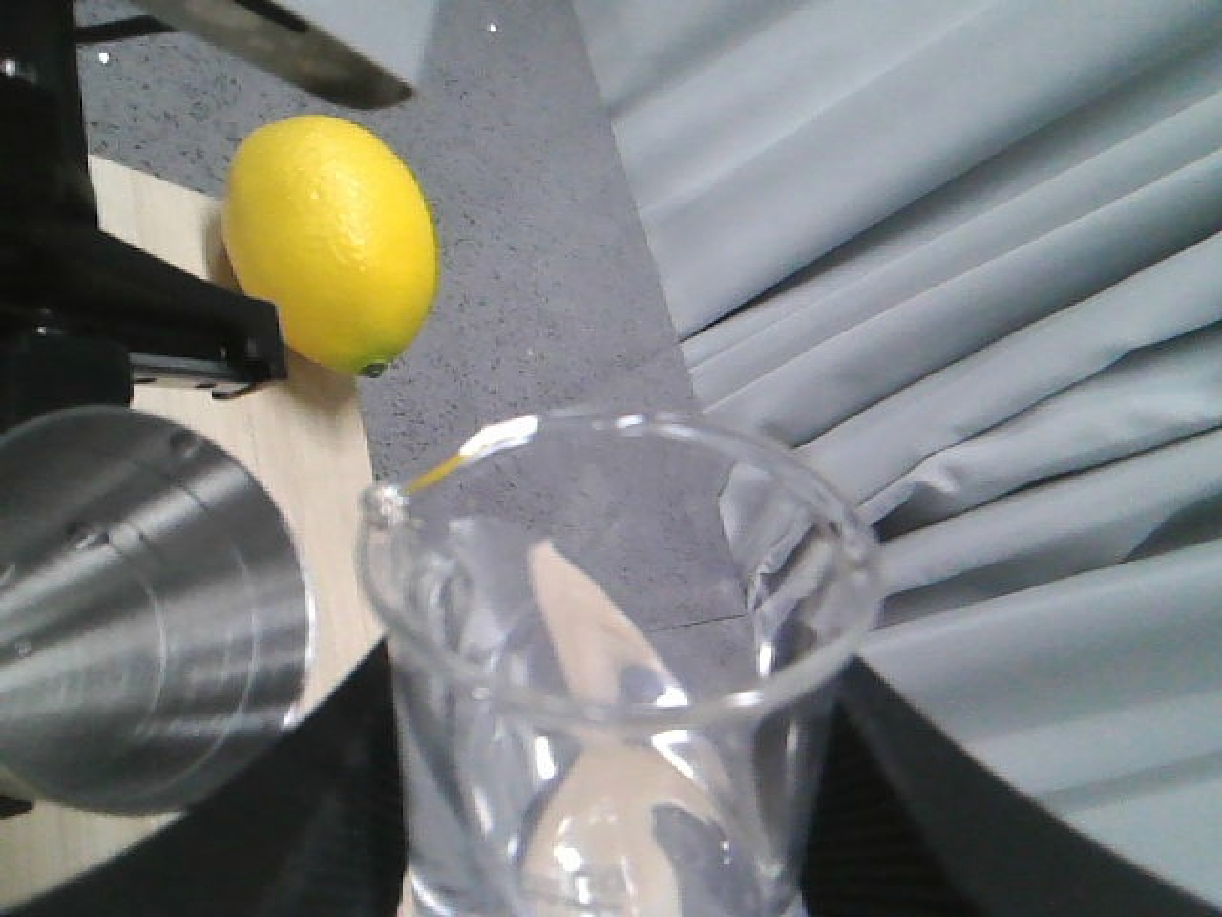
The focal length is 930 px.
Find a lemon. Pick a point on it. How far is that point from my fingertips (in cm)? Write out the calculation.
Where the fingertips would meet: at (623, 692), depth ≈ 11.7 cm
Lemon: at (325, 214), depth ≈ 28.4 cm
Ahead = object depth − fingertip depth = 28.4 − 11.7 = 16.7 cm
Right of the fingertips ≈ -8.9 cm
Down from the fingertips ≈ -9.9 cm
Total distance = √(ahead² + right² + down²) = √(16.7² + (-8.9)² + (-9.9)²) = 21.4 cm
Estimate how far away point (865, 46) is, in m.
0.645
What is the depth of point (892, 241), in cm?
62.4
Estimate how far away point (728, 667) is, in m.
0.115
